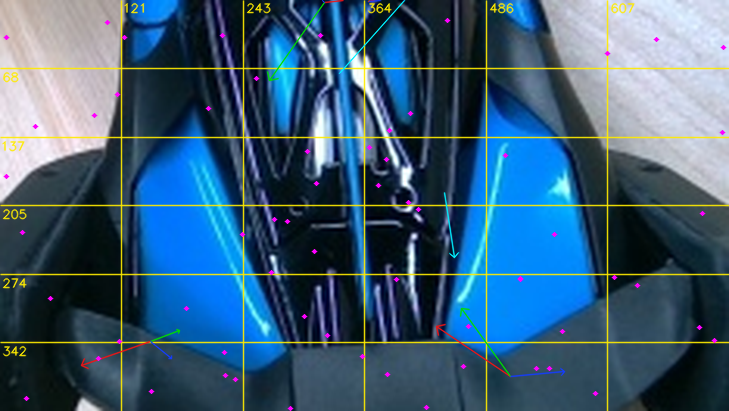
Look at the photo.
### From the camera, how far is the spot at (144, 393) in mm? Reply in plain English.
Looking through the camera, the spot at (144, 393) is about 65 mm away.

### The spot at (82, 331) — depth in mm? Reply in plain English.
In camera coordinates, the spot at (82, 331) has a depth of 67 mm.

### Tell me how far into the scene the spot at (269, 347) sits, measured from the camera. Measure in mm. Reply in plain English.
By my estimate, the spot at (269, 347) is 74 mm from the camera.

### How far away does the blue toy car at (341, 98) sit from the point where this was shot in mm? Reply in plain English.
The blue toy car at (341, 98) has a depth from the camera of 81 mm.

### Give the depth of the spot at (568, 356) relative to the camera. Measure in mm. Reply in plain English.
The distance between the lens and the spot at (568, 356) is 71 mm.

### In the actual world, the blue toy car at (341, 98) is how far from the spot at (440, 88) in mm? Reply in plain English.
The real-world distance between the blue toy car at (341, 98) and the spot at (440, 88) is approximately 12 mm.

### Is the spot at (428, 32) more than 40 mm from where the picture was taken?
yes

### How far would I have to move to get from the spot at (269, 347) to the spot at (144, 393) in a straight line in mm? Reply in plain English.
The 3D distance between the spot at (269, 347) and the spot at (144, 393) comes to 14 mm.

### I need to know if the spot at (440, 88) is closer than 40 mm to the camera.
no

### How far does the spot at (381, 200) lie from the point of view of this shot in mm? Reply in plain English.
The picture puts the spot at (381, 200) at a depth of 79 mm.

